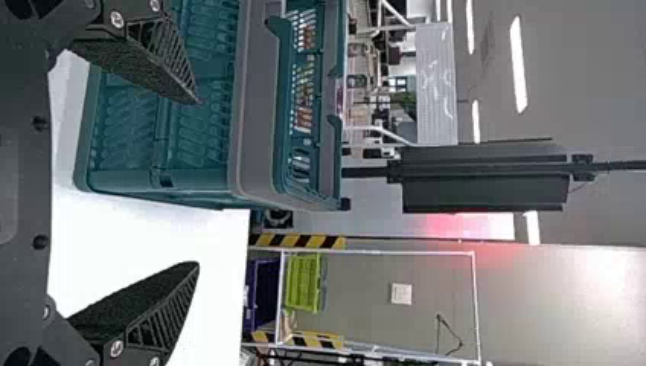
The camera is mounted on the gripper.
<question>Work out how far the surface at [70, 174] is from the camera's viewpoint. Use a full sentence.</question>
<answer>Looking through the camera, the surface at [70, 174] is about 0.35 m away.</answer>
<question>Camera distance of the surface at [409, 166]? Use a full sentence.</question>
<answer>The distance between the lens and the surface at [409, 166] is 1.51 m.</answer>
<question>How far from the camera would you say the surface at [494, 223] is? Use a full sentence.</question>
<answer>The z-distance from the camera to the surface at [494, 223] is 2.07 m.</answer>
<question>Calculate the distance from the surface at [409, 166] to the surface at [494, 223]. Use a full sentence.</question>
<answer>Taking depth into account, the surface at [409, 166] and the surface at [494, 223] are 0.94 m apart.</answer>
